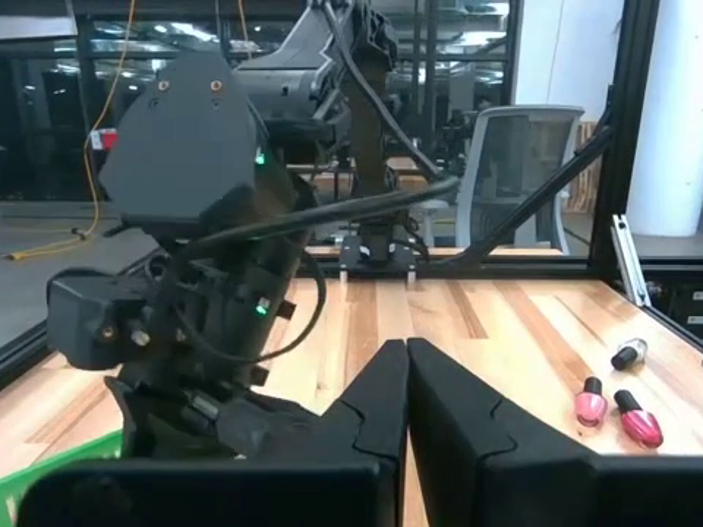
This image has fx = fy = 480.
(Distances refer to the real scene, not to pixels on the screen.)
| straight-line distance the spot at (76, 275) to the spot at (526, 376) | 16 inches. |
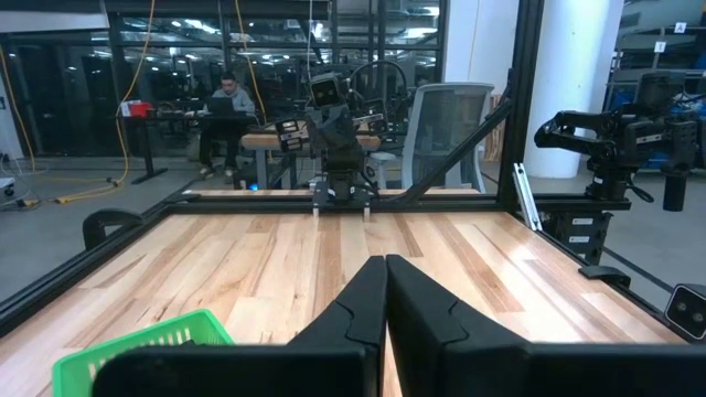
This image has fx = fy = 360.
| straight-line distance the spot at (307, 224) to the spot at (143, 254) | 11 inches. |
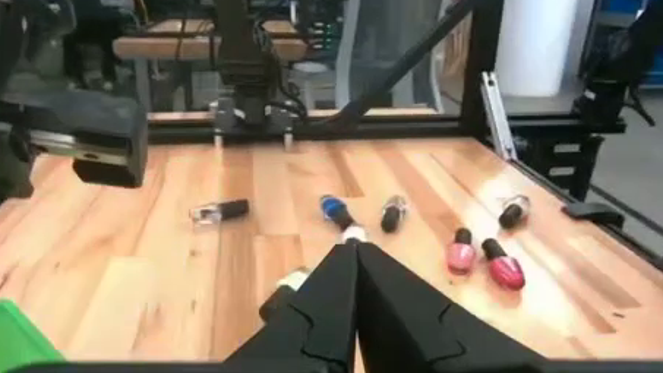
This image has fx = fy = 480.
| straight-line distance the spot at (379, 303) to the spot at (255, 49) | 24 inches. |
